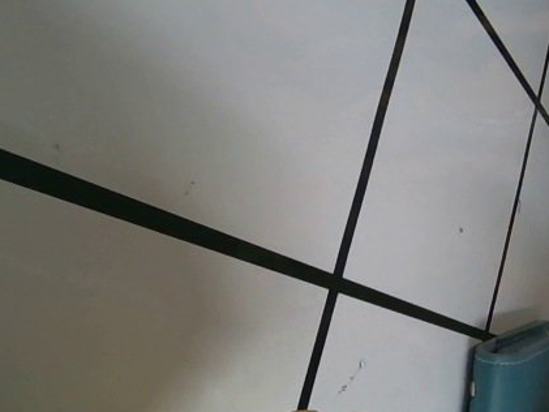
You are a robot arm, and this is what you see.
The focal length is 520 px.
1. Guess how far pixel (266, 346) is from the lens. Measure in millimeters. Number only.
113
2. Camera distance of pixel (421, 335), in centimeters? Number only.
15.9
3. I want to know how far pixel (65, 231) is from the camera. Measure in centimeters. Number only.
8.2
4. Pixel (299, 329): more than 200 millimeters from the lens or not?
No
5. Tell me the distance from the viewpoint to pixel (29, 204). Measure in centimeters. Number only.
7.9
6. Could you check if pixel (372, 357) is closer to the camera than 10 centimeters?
No
